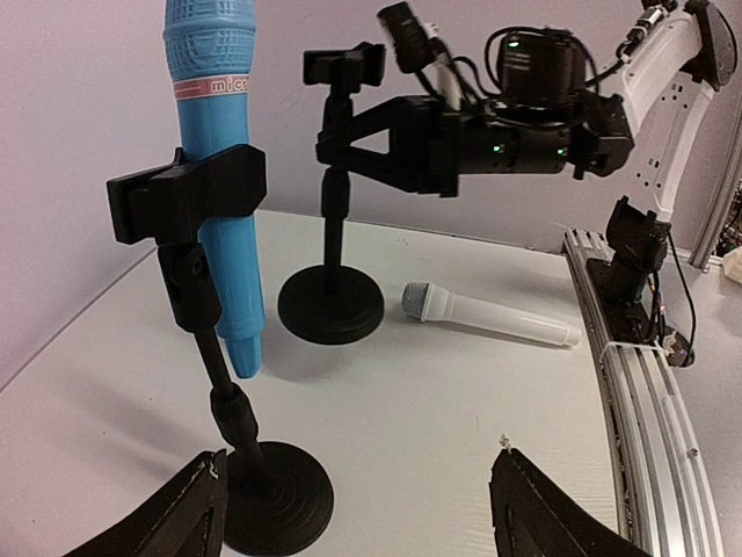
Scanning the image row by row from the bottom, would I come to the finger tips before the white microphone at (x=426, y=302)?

yes

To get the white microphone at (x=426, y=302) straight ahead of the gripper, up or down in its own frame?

down

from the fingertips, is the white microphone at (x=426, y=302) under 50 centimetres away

yes

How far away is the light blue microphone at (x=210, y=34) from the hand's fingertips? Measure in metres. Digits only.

0.176

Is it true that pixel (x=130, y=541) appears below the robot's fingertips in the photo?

yes

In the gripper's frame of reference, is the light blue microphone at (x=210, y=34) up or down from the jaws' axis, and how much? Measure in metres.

up 0.120

